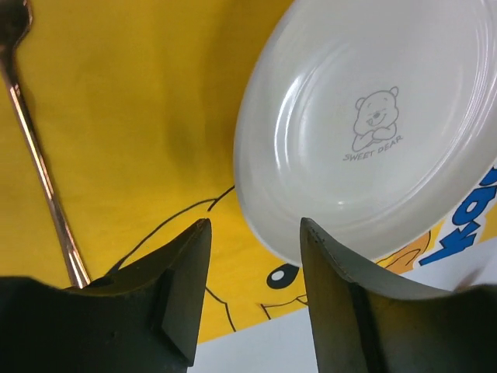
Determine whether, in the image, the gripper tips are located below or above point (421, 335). Above
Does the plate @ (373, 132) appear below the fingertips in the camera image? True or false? False
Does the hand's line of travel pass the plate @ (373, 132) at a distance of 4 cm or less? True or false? False
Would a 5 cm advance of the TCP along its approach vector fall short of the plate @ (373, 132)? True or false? True
